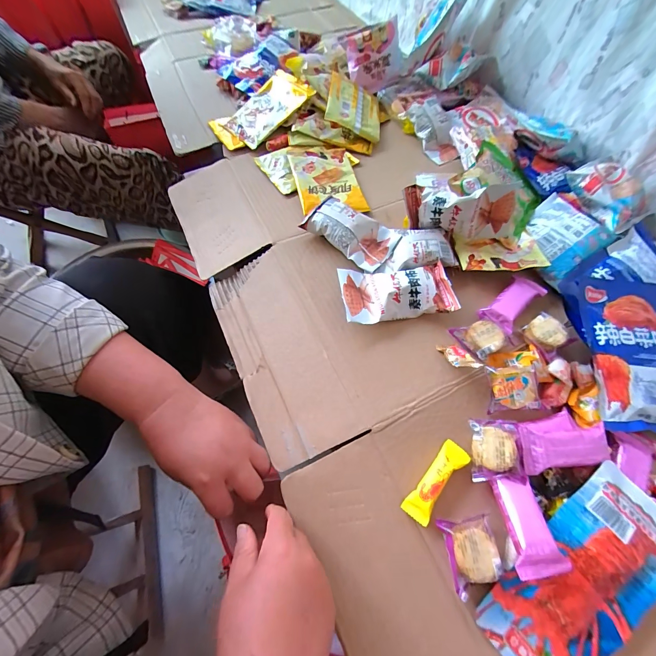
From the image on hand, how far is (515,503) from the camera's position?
288 millimetres

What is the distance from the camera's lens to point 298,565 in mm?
233

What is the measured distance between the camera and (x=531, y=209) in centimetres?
44.8

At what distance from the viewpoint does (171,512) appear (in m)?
0.683

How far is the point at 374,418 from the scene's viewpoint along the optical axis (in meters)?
0.327

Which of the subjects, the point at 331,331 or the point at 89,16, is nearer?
the point at 331,331

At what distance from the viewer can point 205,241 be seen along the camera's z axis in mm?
462

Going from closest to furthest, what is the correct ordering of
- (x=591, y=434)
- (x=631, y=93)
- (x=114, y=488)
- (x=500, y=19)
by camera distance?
(x=591, y=434) → (x=631, y=93) → (x=500, y=19) → (x=114, y=488)

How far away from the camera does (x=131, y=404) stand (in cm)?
29.1

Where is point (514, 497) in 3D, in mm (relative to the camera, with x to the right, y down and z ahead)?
(182, 164, 291)

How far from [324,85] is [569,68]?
0.392 m

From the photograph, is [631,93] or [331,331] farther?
[631,93]

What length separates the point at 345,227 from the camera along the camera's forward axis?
0.397 m

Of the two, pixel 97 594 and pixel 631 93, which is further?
pixel 631 93

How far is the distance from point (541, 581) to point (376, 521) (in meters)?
0.153

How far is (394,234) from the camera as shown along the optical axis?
42.3 centimetres

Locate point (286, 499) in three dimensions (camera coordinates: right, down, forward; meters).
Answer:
(-0.043, 0.179, 0.311)

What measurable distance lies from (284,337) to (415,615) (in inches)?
11.96

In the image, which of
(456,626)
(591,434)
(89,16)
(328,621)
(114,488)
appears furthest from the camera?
(89,16)

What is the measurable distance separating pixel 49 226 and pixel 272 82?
0.800 m

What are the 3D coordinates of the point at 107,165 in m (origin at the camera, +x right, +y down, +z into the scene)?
(-0.533, -0.394, 0.724)

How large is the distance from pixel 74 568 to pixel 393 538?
33.9cm

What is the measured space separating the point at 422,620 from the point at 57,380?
0.410m
